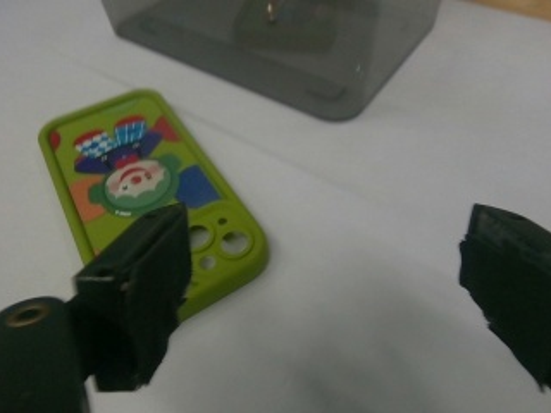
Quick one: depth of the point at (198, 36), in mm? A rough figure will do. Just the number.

248

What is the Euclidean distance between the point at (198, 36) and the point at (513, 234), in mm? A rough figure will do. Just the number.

232

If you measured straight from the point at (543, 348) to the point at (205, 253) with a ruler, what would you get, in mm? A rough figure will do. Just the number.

130

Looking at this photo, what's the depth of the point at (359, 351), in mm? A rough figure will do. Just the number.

151

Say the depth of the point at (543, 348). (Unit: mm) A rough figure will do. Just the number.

66

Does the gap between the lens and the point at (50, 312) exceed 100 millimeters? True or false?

false

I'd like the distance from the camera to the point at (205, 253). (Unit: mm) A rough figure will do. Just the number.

168

